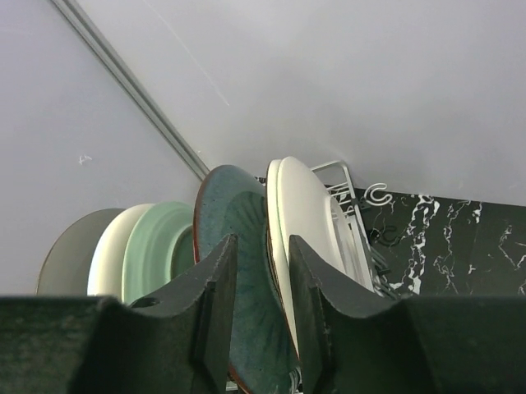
fingertips → the outermost white plate seen at x=104, y=279: 6.5 inches
the pale green plate seen at x=158, y=254 side relative to gripper (left/right): Left
lateral correction for the teal plate seen at x=231, y=207: Left
the teal plate seen at x=231, y=207 distance along gripper axis: 2.9 inches
the pale green plate seen at x=158, y=254 depth: 10.8 inches
